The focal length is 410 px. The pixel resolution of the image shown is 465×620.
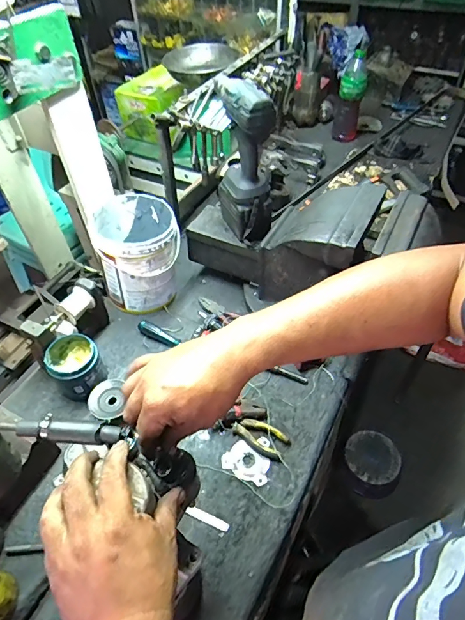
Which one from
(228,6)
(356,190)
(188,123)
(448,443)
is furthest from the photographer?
(448,443)

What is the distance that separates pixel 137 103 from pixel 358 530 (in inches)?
64.71

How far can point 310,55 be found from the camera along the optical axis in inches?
53.66

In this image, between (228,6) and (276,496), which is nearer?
(276,496)

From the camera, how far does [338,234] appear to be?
2.302 feet

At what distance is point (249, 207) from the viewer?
0.81 m

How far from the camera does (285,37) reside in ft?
4.06

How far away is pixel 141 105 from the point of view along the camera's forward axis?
144.9 centimetres

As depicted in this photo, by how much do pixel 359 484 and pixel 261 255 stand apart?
3.348 ft

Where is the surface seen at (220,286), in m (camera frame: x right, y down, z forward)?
(-0.031, -0.059, 1.004)

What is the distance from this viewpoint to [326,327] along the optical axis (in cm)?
38.1

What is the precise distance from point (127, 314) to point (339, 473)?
0.99m

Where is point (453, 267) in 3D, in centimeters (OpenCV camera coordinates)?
(20.3, -3.9, 37.6)

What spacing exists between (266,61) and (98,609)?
1.23 m

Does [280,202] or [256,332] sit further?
[280,202]

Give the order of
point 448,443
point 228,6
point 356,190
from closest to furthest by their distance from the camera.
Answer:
point 356,190
point 228,6
point 448,443

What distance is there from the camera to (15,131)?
102.8 centimetres

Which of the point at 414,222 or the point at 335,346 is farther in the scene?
the point at 414,222

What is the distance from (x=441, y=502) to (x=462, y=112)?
160.0 cm

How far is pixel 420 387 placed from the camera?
149.8cm

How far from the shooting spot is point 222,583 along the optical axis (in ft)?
2.00

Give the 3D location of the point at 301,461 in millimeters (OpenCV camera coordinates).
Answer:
(122, 265, 719)

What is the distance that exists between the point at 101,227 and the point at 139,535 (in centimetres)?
67.1
